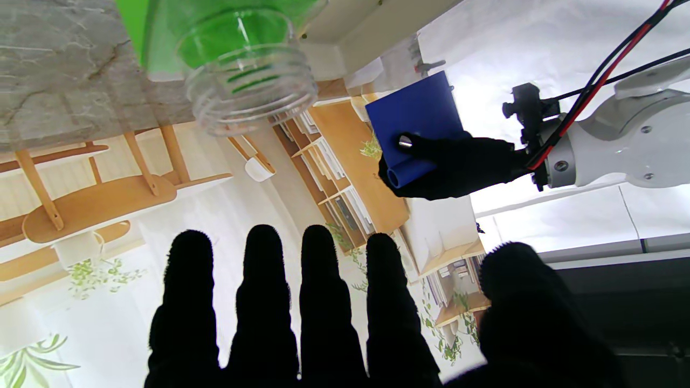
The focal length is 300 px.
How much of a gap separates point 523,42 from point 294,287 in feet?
4.54

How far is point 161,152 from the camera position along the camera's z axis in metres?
0.47

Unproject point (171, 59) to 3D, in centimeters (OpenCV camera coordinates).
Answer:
(-5.8, -4.8, 10.3)

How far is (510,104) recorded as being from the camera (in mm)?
311

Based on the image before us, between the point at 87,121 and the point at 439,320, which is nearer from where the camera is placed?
the point at 87,121

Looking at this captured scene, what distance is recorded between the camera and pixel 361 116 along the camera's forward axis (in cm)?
77.3

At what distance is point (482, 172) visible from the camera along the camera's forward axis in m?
0.33

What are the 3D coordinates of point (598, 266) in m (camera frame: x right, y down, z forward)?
(2.414, 0.650, 2.687)

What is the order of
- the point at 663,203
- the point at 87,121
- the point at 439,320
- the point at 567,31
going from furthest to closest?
the point at 663,203 > the point at 567,31 > the point at 439,320 > the point at 87,121

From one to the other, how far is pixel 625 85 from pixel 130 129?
1.995ft

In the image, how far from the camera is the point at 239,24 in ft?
0.30

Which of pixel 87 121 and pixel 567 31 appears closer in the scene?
pixel 87 121

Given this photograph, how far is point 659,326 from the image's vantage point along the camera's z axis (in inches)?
96.27

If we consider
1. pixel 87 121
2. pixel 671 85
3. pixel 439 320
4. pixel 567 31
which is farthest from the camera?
pixel 567 31

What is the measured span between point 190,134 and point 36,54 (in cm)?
28.8

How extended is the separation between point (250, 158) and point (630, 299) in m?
3.54

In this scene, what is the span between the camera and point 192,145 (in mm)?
502

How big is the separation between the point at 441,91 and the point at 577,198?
1558 mm

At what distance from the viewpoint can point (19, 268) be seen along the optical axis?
0.34 metres

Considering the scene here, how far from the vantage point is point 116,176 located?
1.404 ft

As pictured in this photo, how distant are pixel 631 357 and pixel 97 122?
386.4cm

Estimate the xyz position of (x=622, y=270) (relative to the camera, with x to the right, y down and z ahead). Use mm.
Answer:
(2533, 658, 2570)

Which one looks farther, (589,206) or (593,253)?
(593,253)
